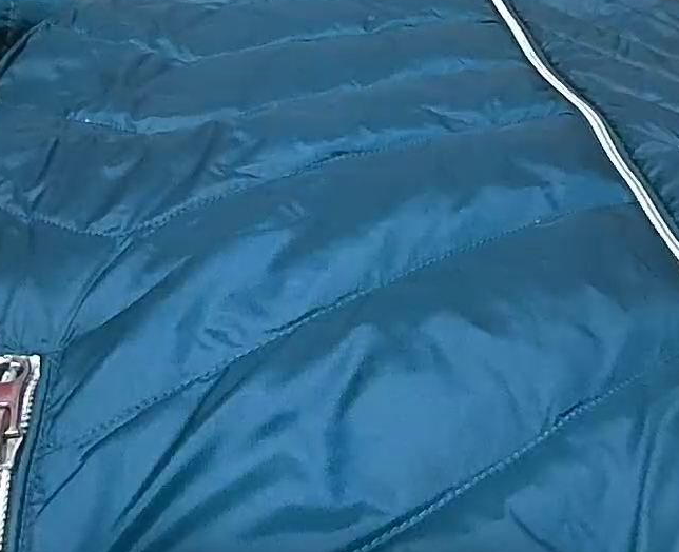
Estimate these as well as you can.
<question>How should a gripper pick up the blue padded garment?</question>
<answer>Pinch a fold of the fabric gently and lift slowly so the thin shell doesn't snag or tear.</answer>
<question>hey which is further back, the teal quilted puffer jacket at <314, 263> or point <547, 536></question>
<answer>The teal quilted puffer jacket at <314, 263></answer>
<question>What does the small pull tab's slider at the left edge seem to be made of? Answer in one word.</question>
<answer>Metal</answer>
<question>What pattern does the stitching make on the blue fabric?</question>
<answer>The stitching runs in slanting, gently curved lines that divide the fabric into wide puffy bands.</answer>
